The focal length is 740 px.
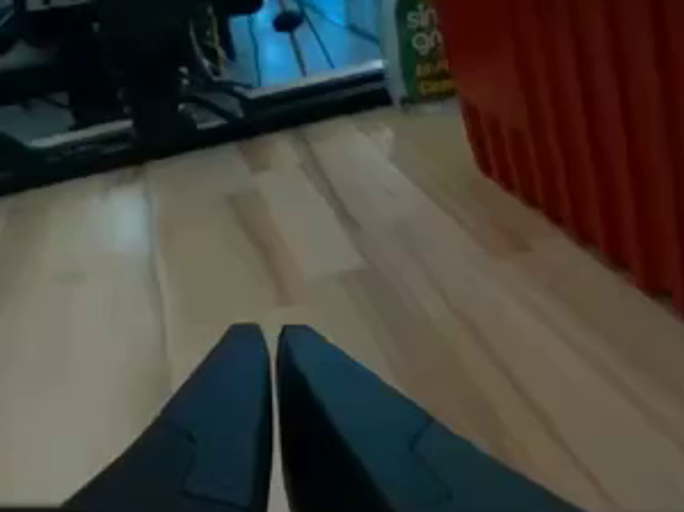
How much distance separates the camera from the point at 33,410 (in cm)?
39.9

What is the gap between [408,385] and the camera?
1.274 feet

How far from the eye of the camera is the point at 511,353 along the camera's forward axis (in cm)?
40.3

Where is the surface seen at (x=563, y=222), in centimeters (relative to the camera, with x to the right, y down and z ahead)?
(13.7, -2.2, 50.5)

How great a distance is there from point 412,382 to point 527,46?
0.200 meters

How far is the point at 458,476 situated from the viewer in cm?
6.8

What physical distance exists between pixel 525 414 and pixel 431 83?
451mm

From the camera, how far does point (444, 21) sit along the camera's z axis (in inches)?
21.11

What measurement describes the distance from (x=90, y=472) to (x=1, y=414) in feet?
0.282

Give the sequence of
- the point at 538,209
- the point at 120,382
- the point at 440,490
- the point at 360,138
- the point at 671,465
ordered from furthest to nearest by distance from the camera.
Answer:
the point at 360,138 → the point at 538,209 → the point at 120,382 → the point at 671,465 → the point at 440,490

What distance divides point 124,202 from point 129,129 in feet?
0.465

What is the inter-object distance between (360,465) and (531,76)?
1.349 feet

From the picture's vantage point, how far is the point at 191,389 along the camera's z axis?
83 millimetres

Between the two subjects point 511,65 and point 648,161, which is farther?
point 511,65

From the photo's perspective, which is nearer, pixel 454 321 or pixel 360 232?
pixel 454 321

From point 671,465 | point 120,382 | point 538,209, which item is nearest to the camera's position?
point 671,465

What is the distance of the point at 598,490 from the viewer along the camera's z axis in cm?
31.9

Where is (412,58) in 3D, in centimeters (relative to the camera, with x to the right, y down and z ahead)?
(6.4, -18.9, 72.9)

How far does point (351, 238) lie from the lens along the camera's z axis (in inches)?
21.07

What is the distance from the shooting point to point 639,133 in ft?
1.218

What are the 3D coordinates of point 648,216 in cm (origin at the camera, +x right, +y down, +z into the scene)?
(14.7, -2.0, 39.7)

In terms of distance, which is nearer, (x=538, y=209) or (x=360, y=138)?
(x=538, y=209)

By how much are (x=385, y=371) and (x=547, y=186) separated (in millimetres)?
177
